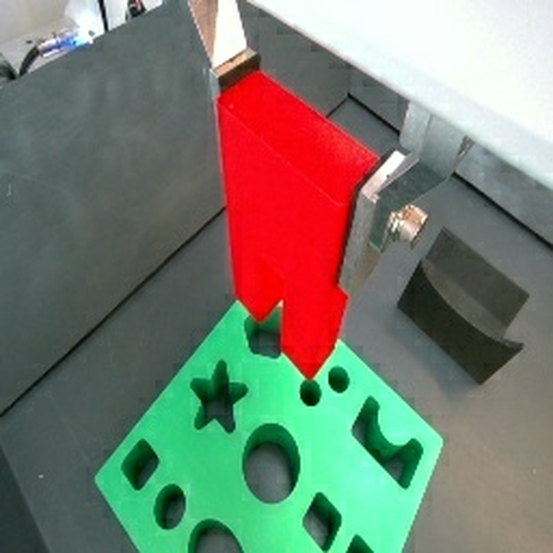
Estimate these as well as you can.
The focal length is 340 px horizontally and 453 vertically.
the spot at (x=212, y=44) camera range: 140 millimeters.
depth to the spot at (x=411, y=389): 396 millimeters.
depth to the spot at (x=55, y=513): 325 millimeters.
distance from the green board at (x=260, y=454) to the spot at (x=55, y=513): 203 millimeters.
the green board at (x=260, y=454) z distance from camera: 356 millimeters.
the spot at (x=346, y=160) distance from viewpoint: 124 millimeters.
